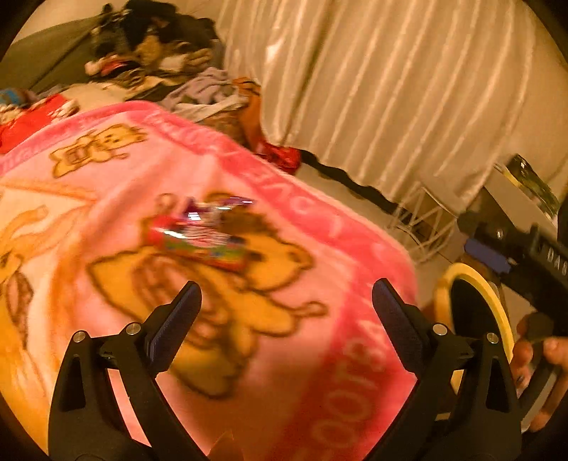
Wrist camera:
(1) distance from camera to the pink teddy-bear blanket near (106, 198) (inches)?
Solution: 7.3
(2) Quick one: depth of the yellow-rimmed black bin near (461, 280) (inches)?
Solution: 11.1
(3) The surface at (291, 91) is how far from the camera (inches)?
Solution: 44.9
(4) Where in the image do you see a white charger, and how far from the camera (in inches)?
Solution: Not in view
